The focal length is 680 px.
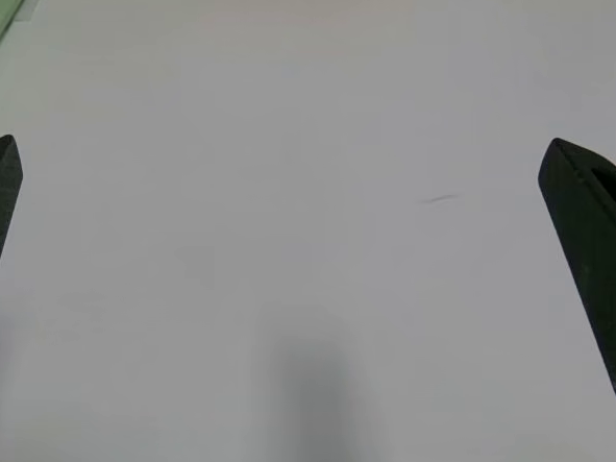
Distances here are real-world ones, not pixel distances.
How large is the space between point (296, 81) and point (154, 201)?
107 mm

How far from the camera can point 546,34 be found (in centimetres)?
40.1

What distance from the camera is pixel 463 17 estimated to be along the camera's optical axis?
1.302 feet

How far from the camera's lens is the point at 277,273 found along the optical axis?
0.233m

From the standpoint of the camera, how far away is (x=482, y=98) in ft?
1.113

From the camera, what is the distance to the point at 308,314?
22.5 centimetres

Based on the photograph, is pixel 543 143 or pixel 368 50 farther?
pixel 368 50

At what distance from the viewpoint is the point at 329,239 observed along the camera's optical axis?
0.823 ft

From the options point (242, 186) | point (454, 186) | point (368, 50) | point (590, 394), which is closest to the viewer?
point (590, 394)

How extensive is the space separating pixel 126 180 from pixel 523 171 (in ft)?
0.556

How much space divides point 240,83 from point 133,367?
15.7 centimetres

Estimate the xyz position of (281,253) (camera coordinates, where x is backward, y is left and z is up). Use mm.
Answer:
(-241, 10, -8)

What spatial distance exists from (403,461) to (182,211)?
112 millimetres

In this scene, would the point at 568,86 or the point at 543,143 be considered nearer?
the point at 543,143

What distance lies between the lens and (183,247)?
9.15 inches

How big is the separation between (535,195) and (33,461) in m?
0.218

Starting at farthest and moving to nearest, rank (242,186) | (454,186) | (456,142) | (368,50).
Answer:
(368,50) → (456,142) → (454,186) → (242,186)

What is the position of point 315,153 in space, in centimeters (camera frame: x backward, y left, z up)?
(-28.3, -0.2, 3.2)

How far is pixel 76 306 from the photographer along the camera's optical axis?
20.7cm

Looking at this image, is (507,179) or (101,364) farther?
(507,179)

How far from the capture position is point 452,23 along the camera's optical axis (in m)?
0.390

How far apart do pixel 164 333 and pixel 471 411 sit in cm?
9.5

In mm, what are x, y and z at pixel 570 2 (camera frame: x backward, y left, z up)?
(-441, -163, 144)
